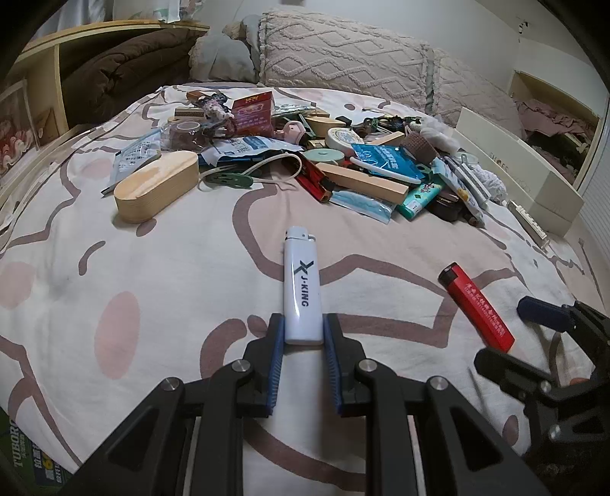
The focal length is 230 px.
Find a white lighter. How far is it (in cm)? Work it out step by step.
Pixel: (301, 274)
Edge pixels: (284, 285), (319, 285)
Apparent span = 319 - 284 = 35 px
Actual span ~ 1.9 cm
Distance from the camera = focal length * actual span / apparent span = 230 * 1.9 / 35 = 12.5 cm
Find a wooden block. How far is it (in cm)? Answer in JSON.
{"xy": [162, 181], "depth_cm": 14.5}
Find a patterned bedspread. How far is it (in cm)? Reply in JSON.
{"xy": [109, 307], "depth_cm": 9.6}
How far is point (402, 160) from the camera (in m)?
0.21
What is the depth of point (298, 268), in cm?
13.2
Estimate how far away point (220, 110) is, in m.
0.21
